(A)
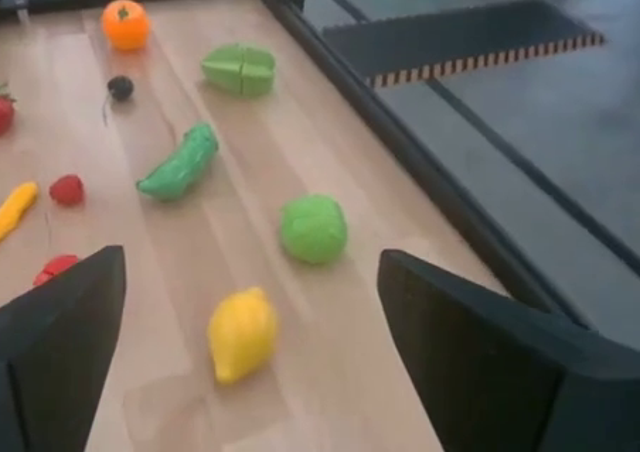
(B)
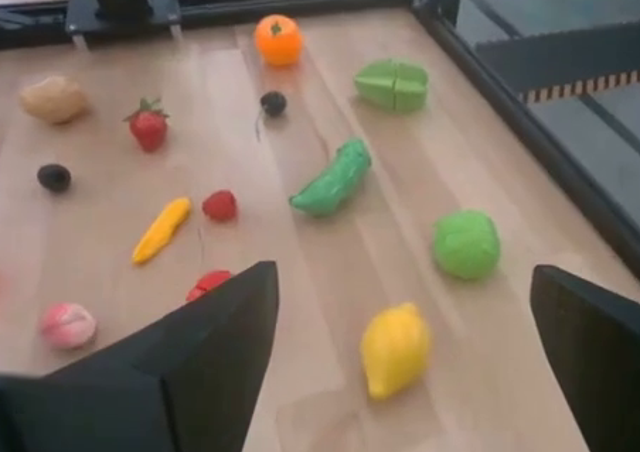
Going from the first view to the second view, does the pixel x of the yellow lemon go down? no
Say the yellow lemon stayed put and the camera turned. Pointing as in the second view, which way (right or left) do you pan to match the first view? right
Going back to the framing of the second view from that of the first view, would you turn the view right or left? left
